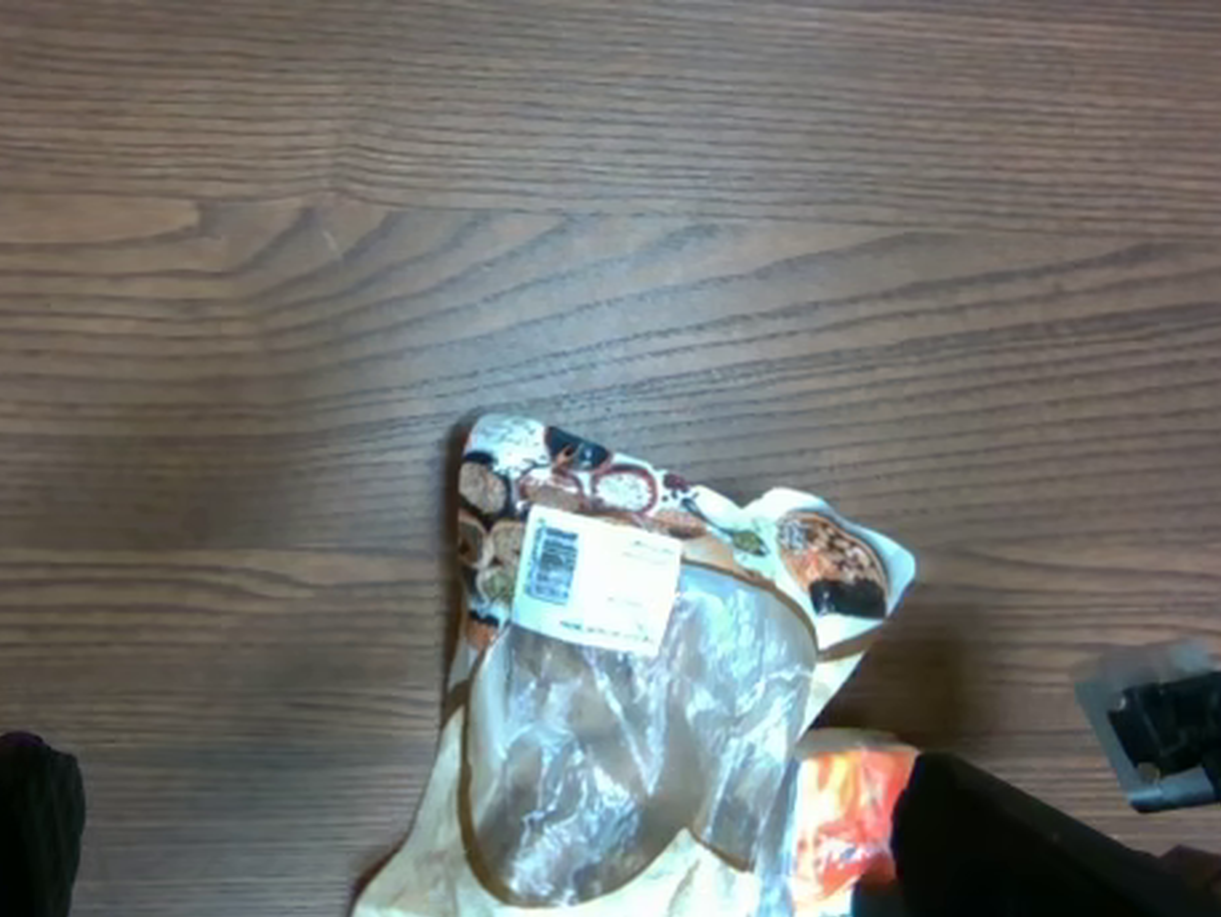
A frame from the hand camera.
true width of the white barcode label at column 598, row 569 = 4.7 centimetres
